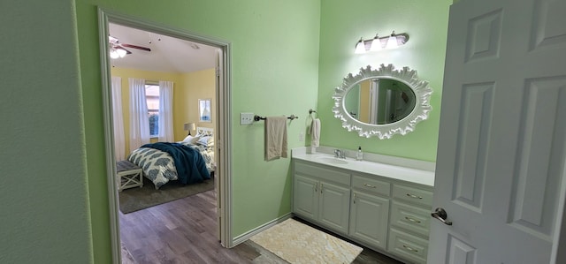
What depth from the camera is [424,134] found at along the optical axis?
8.10 feet

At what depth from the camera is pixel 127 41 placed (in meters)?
4.93

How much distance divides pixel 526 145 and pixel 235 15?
7.22ft

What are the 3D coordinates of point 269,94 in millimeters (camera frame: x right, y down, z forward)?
(-147, -399, 2598)

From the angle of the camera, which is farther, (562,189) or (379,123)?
(379,123)

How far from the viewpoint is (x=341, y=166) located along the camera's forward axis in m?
2.56

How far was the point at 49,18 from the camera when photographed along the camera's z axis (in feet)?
1.52

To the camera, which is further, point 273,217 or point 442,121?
point 273,217

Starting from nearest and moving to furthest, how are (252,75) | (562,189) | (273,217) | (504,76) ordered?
(562,189), (504,76), (252,75), (273,217)

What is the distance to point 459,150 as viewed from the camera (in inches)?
45.4

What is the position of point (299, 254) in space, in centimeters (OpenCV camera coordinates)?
(16, 119, 234)

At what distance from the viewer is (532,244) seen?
891 mm

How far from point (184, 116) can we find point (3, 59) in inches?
267

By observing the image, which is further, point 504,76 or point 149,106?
point 149,106

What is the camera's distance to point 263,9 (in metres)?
2.46

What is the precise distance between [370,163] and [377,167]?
159 millimetres

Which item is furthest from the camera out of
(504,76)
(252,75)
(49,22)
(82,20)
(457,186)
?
(252,75)

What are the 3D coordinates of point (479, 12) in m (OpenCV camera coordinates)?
(0.86, -0.52, 1.06)

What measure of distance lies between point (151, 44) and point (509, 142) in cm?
589

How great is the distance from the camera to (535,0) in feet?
2.91

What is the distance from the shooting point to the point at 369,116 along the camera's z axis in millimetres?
2838

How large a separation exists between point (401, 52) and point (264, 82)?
1.48 m

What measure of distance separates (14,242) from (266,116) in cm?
221
